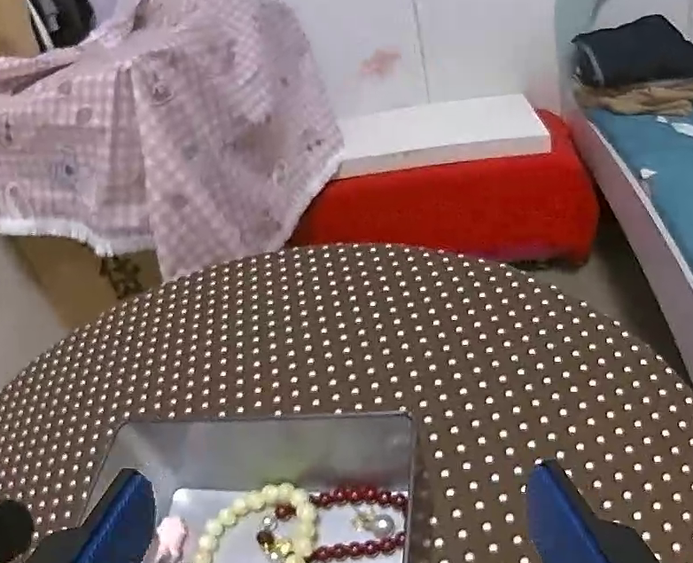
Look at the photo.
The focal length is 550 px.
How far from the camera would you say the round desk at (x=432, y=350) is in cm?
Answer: I'd estimate 32.9 centimetres.
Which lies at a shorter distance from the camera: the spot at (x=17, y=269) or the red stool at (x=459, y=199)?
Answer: Looks like the spot at (x=17, y=269).
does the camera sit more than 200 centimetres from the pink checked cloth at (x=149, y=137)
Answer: Nope
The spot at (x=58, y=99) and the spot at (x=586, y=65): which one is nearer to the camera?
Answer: The spot at (x=58, y=99) is closer to the camera.
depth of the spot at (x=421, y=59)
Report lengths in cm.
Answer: Maybe 142.0 centimetres.
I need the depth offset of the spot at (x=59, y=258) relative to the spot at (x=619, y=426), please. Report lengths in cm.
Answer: Looks like 74.5 centimetres.
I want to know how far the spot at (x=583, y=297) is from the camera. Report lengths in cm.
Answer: Somewhere near 132.0 centimetres.
